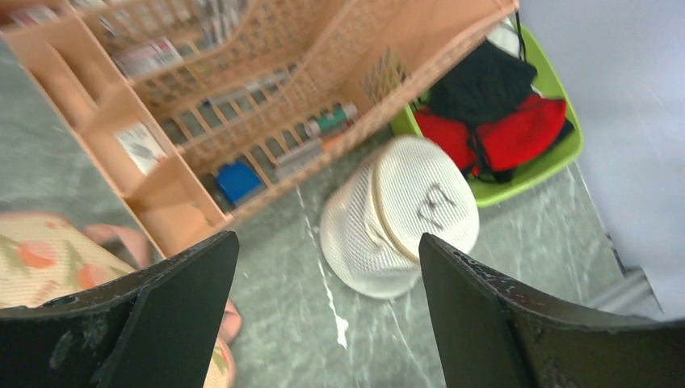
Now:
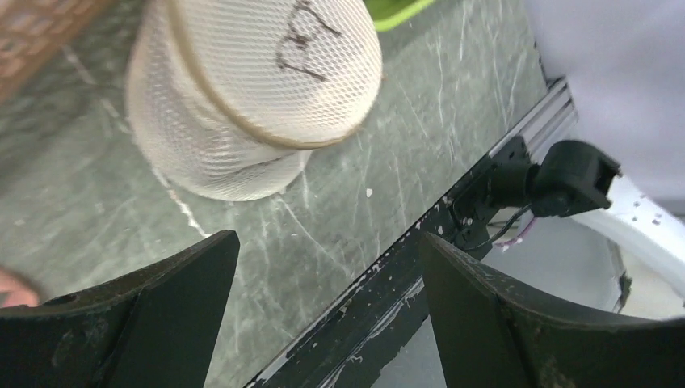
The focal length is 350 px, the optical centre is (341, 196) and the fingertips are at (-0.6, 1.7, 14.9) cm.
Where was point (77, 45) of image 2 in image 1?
[302, 186]
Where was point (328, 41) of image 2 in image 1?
[447, 208]
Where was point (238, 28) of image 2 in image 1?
[401, 193]
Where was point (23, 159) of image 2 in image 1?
[260, 240]
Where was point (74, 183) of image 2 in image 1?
[277, 260]
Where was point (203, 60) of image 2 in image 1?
[384, 206]
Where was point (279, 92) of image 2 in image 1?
[415, 229]
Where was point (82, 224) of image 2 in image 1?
[273, 286]
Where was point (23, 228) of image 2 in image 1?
[246, 278]
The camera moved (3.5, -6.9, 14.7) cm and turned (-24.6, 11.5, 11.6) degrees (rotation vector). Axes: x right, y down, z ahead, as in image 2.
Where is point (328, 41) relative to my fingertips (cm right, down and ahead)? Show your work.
In image 1: (447, 208)
Lens distortion: small
With the camera's turn undone = (447, 208) rotated by (24.6, -11.5, -11.6) degrees = (364, 37)
Disparity in x = 364 - 328 = 36 px
Pixels from centre = 364 - 341 = 23 px
Depth = (focal length × move right - pixels from centre × move ahead) / disparity = (350 × 3.5 - 23 × 14.7) / 36 = (1225 - 338.1) / 36 = 886.9 / 36 = 24.6 cm
Right of the camera = (x - centre x) × depth / focal length = (328 - 341) × 24.6 / 350 = -0.9 cm
Down from the camera = (y - centre y) × depth / focal length = (41 - 196) × 24.6 / 350 = -10.9 cm
Offset = (right, down, depth) - fingertips = (-0.9, -10.9, 24.6) - (-0.6, 1.7, 14.9) = (-0.3, -12.6, 9.7) cm
If I closed now, would that point be between the fingertips? no
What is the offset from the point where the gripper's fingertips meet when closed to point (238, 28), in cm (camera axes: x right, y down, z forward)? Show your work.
In image 1: (401, 193)
Lens distortion: small
With the camera's turn undone = (401, 193) rotated by (24.6, -11.5, -11.6) degrees = (314, 28)
Disparity in x = 314 - 238 = 76 px
Pixels from centre = 314 - 341 = -27 px
Depth = (focal length × move right - pixels from centre × move ahead) / disparity = (350 × 3.5 - (-27) × 14.7) / 76 = (1225 - (-396.9)) / 76 = 1621.9 / 76 = 21.3 cm
Right of the camera = (x - centre x) × depth / focal length = (238 - 341) × 21.3 / 350 = -6.3 cm
Down from the camera = (y - centre y) × depth / focal length = (28 - 196) × 21.3 / 350 = -10.2 cm
Offset = (right, down, depth) - fingertips = (-6.3, -10.2, 21.3) - (-0.6, 1.7, 14.9) = (-5.7, -11.9, 6.4) cm
If I closed now, would that point be between the fingertips? no
